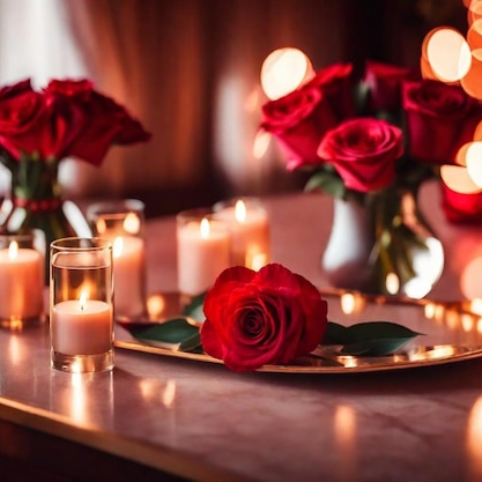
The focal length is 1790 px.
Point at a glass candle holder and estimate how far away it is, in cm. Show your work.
Position in the image: (81, 304)
Endpoints: (81, 238), (82, 372)
Size in the image = sqrt((82 - 81)**2 + (372 - 238)**2) = 134 px
True size ~ 10.6 cm
Distance from the camera = focal length * true size / size in the image = 1790 * 10.6 / 134 = 141.6 cm
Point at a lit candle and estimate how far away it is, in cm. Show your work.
Position in the image: (128, 275)
Endpoints: (128, 236), (130, 316)
Size in the image = sqrt((130 - 128)**2 + (316 - 236)**2) = 80 px
True size ~ 7.2 cm
Distance from the camera = focal length * true size / size in the image = 1790 * 7.2 / 80 = 161.1 cm
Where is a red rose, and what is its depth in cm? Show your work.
Position in the image: (261, 317)
Endpoints: (202, 325), (326, 309)
Size in the image = sqrt((326 - 202)**2 + (325 - 309)**2) = 125 px
True size ~ 9.3 cm
Distance from the camera = focal length * true size / size in the image = 1790 * 9.3 / 125 = 133.2 cm
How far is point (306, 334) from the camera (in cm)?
136.1
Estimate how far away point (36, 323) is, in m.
1.555
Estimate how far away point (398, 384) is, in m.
1.361
